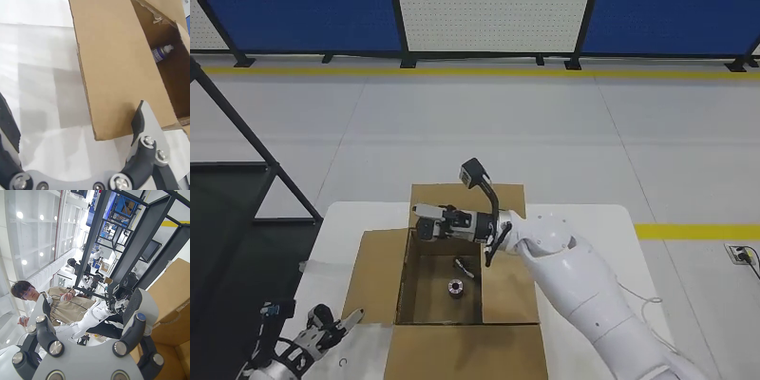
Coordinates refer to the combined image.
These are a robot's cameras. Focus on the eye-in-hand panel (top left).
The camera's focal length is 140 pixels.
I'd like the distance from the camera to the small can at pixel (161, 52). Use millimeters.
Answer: 409mm.
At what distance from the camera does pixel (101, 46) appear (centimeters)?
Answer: 14.8cm.
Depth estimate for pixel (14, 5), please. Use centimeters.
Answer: 26.3cm.
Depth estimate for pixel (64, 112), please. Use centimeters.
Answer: 26.0cm.
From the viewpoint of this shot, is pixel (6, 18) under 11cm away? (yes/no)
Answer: No.
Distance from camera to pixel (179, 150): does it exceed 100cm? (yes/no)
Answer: No.
